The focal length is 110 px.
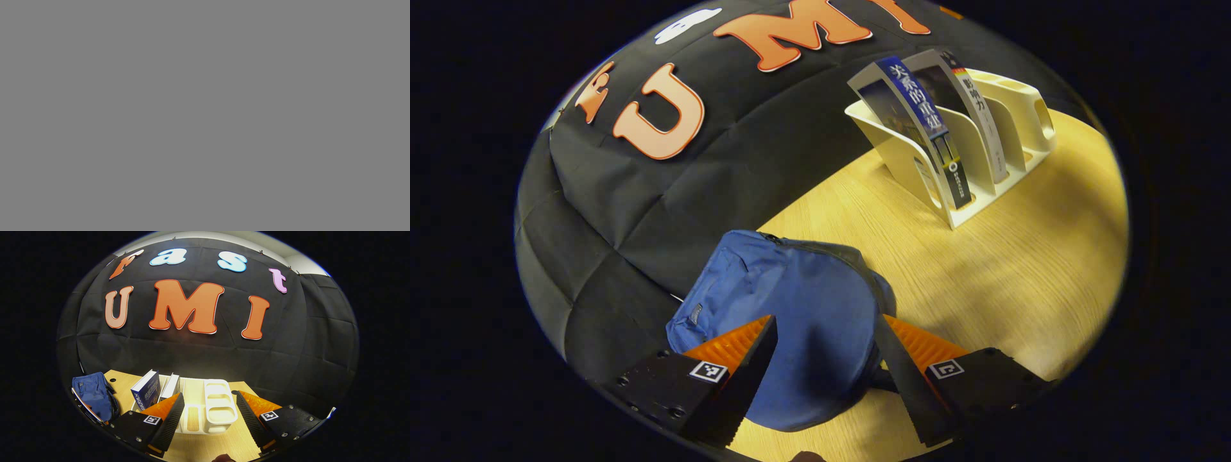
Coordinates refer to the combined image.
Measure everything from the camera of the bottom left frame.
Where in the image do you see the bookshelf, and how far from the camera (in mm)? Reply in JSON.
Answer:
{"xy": [221, 410], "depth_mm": 275}

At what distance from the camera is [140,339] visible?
50.4cm

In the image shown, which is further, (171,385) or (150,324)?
(150,324)

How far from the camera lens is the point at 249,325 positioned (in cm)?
53.0

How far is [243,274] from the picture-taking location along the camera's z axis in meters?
0.435

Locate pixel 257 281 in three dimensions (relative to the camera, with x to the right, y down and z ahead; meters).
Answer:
(0.327, -0.486, 0.455)

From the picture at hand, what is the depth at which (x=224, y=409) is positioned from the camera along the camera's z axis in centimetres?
28.2

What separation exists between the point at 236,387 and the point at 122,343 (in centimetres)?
81.7

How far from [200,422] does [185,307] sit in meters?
0.593

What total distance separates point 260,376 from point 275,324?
0.448 meters

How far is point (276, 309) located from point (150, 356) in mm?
878

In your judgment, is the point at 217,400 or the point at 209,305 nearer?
the point at 217,400

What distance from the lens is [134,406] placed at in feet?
0.669

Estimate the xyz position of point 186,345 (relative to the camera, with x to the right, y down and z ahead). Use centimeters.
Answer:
(-10.4, -2.2, 54.8)

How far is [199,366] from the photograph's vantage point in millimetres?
617

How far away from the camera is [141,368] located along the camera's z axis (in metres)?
0.590

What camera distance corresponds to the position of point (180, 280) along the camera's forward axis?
1.355 feet

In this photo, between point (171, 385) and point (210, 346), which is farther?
point (210, 346)
